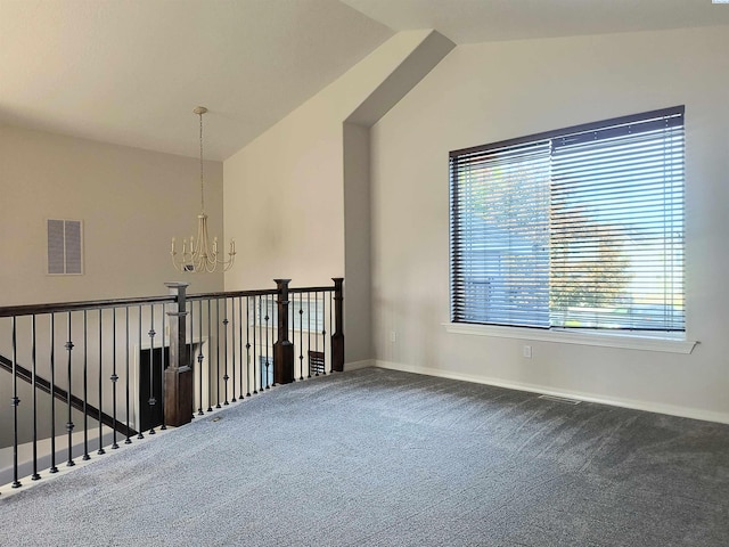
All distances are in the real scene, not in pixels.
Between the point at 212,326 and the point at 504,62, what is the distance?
5021 millimetres

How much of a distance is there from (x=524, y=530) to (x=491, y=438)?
115cm

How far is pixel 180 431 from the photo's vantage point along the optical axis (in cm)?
342

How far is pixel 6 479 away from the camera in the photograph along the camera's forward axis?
516cm

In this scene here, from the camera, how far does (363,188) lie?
5680 millimetres

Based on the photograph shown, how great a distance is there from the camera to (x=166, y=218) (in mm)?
6527

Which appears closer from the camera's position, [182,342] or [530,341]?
[182,342]

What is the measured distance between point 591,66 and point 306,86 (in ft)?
9.40

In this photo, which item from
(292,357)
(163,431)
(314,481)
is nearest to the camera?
(314,481)

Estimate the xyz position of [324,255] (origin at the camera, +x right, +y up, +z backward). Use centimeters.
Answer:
(-46, 20, -573)

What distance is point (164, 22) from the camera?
13.3 feet

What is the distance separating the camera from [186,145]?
639 cm

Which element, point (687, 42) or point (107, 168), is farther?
point (107, 168)

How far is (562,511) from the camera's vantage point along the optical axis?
2.27m

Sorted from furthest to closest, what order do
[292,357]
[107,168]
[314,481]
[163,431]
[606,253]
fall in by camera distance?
1. [107,168]
2. [292,357]
3. [606,253]
4. [163,431]
5. [314,481]

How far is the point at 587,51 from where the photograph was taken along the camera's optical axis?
414 centimetres

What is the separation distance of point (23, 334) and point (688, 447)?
601cm

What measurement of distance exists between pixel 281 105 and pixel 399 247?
7.09ft

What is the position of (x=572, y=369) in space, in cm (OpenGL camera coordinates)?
(176, -82, -427)

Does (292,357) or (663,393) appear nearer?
(663,393)

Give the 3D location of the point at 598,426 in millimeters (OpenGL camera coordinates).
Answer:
(1610, -1054, -3467)

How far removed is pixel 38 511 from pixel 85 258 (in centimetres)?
404

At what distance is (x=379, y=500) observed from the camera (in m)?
2.39
